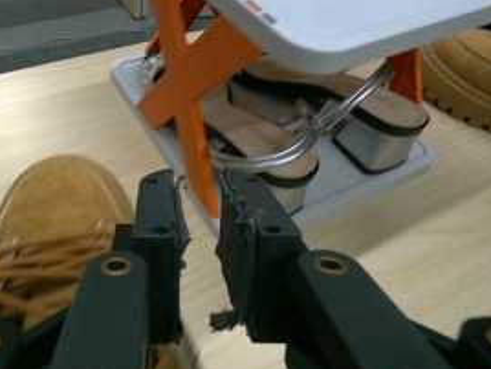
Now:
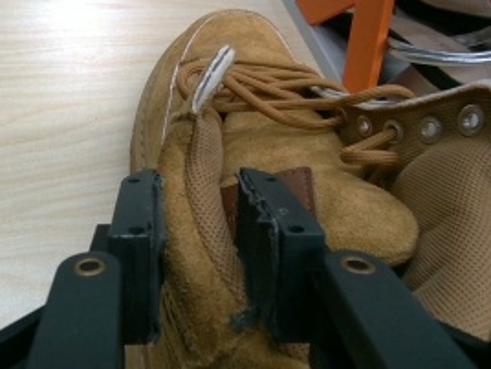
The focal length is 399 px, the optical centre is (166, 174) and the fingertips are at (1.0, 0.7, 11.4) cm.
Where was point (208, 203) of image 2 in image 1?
out of view
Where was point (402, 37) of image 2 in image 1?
[223, 136]
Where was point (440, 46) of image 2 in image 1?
[259, 139]
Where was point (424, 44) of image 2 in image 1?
[244, 140]
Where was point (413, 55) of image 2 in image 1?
[228, 166]
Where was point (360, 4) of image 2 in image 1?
[178, 116]
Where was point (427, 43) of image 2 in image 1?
[248, 137]
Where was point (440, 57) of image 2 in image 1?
[251, 165]
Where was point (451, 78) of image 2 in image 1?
[273, 175]
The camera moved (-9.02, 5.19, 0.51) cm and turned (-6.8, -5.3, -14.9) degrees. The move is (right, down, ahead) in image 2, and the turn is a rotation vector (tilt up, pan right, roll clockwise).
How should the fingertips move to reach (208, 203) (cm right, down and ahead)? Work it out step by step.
Match in image 1: out of view, so can't triangulate
Estimated depth ≈ 11.6 cm
Right of the camera = (x - centre x) × depth / focal length = (208 - 166) × 11.6 / 399 = 1.2 cm
Down from the camera = (y - centre y) × depth / focal length = (203 - 174) × 11.6 / 399 = 0.8 cm
Offset = (right, down, depth) - fingertips = (1.2, 0.8, 11.6) - (1.0, 0.7, 11.4) = (0.2, 0.1, 0.2) cm
Would closing now pinch that exact spot? yes
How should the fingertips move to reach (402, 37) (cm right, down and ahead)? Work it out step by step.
Match in image 1: (223, 136)
Lens distortion: small
Without the rotation = (223, 136) rotated by (6.8, 5.3, 14.9) degrees = (277, 108)
Parallax in x = 277 - 402 = -125 px
Pixels from centre = 277 - 166 = 111 px
Depth = (focal length × move right - pixels from centre × move ahead) / parallax = (399 × (-9.02) - 111 × 0.51) / (-125) = (-3598.98 - 56.61) / (-125) = -3655.59 / (-125) = 29.2 cm
Right of the camera ≈ 17.4 cm
Down from the camera ≈ -10.2 cm
Offset = (right, down, depth) - fingertips = (17.4, -10.2, 29.2) - (1.0, 0.7, 11.4) = (16.4, -10.9, 17.8) cm
Would closing now pinch that exact spot? no
